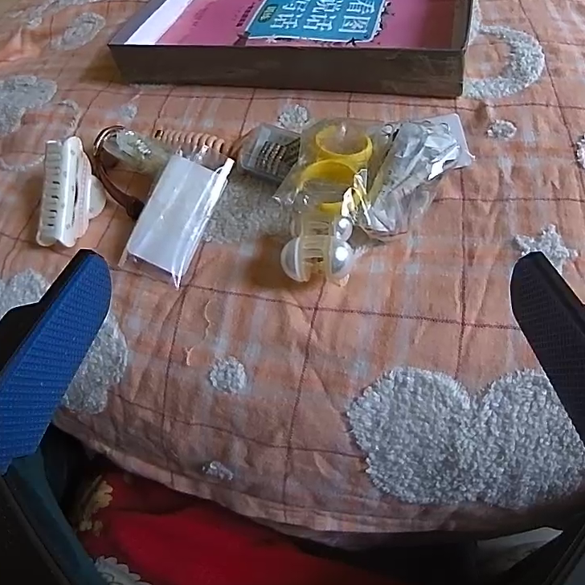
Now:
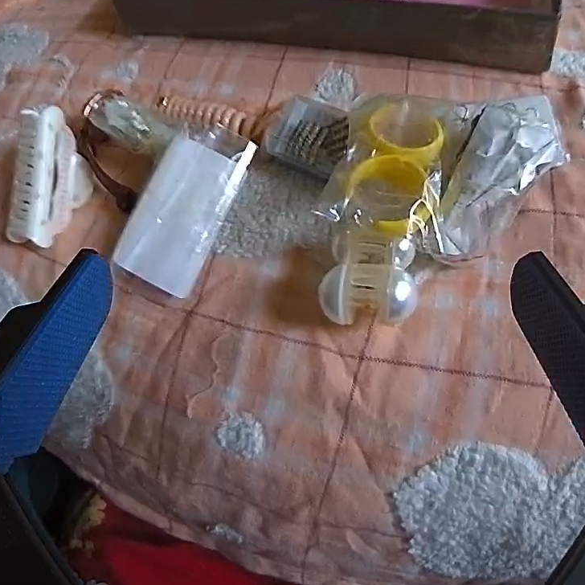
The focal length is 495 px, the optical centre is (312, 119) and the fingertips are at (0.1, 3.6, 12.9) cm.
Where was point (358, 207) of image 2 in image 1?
[306, 194]
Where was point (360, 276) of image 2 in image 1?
[309, 242]
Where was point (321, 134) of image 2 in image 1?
[281, 151]
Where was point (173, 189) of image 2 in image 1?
[171, 194]
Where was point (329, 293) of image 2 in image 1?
[288, 257]
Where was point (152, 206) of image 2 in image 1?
[155, 208]
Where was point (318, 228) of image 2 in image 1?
[281, 220]
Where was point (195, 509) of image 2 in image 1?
[193, 451]
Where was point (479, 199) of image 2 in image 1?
[397, 188]
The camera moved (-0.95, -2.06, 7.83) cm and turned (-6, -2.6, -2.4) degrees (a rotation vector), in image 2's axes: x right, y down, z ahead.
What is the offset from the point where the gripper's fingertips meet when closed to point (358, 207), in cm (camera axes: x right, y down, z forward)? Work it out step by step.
In image 1: (306, 194)
Lens distortion: small
Corrected for the turn = (306, 194) rotated by (6, 2.6, 2.4) degrees = (326, 142)
Parallax in y = 142 - 207 = -65 px
Pixels from centre = 142 - 119 = 23 px
Depth = (focal length · move down - pixels from centre · move ahead) / parallax = (495 · (-2.06) - 23 · 7.83) / (-65) = (-1019.7 - 180.09) / (-65) = -1199.79 / (-65) = 18.5 cm
Right of the camera = (x - centre x) · depth / focal length = (358 - 312) · 18.5 / 495 = 1.7 cm
Down from the camera = (y - centre y) · depth / focal length = (207 - 119) · 18.5 / 495 = 3.3 cm
From the fingertips = (right, down, depth) - fingertips = (1.7, 3.3, 18.5) - (0.1, 3.6, 12.9) = (1.6, -0.3, 5.6) cm
Would closing now pinch that exact spot? no
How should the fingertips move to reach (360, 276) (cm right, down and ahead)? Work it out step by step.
In image 1: (309, 242)
Lens distortion: small
Corrected for the turn = (309, 242) rotated by (6, 2.6, 2.4) degrees = (327, 188)
Parallax in y = 188 - 276 = -88 px
Pixels from centre = 188 - 119 = 69 px
Depth = (focal length · move down - pixels from centre · move ahead) / parallax = (495 · (-2.06) - 69 · 7.83) / (-88) = (-1019.7 - 540.27) / (-88) = -1559.97 / (-88) = 17.7 cm
Right of the camera ≈ 1.8 cm
Down from the camera ≈ 5.8 cm
From the fingertips = (right, down, depth) - fingertips = (1.8, 5.8, 17.7) - (0.1, 3.6, 12.9) = (1.7, 2.2, 4.8) cm
Would closing now pinch that exact spot? no
